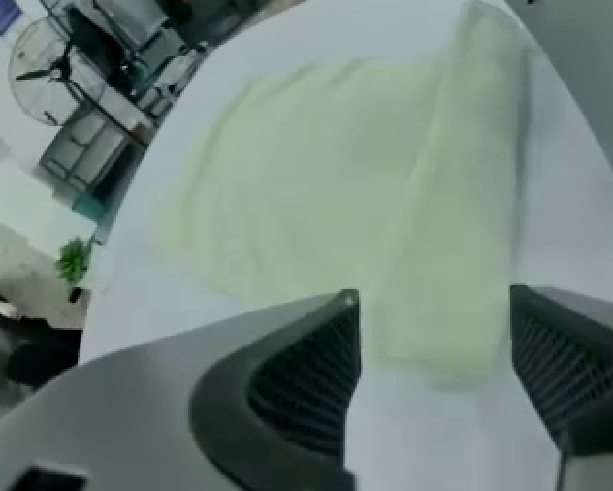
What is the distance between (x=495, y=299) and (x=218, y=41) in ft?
13.01

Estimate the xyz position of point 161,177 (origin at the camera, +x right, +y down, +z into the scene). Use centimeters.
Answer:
(-24.0, -9.7, 49.2)

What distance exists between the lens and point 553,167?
0.15 metres

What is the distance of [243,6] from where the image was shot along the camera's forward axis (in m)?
2.99

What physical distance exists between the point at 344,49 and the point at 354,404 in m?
0.41

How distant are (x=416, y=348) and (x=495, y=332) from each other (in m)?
0.05

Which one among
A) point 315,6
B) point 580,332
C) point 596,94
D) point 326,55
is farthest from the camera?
point 596,94

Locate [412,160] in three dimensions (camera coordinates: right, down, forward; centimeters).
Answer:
(8.7, -7.1, 23.0)

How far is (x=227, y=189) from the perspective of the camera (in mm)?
365

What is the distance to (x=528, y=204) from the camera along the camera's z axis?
161mm

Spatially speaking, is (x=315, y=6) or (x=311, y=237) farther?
(x=315, y=6)

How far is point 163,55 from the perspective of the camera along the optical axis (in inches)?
113.69

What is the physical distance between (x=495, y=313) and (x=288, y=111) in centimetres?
32.8

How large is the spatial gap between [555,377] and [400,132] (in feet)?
0.77

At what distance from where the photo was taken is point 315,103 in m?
0.34

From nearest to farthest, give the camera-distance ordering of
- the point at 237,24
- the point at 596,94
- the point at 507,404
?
the point at 507,404, the point at 596,94, the point at 237,24

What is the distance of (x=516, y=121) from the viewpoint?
0.553ft

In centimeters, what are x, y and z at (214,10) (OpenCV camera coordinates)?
(-131.7, -254.4, 287.7)

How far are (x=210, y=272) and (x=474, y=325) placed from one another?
25.7 cm

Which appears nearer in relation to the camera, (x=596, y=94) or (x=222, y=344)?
(x=222, y=344)

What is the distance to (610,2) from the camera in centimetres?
61.2

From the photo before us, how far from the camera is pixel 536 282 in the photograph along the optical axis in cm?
14.8
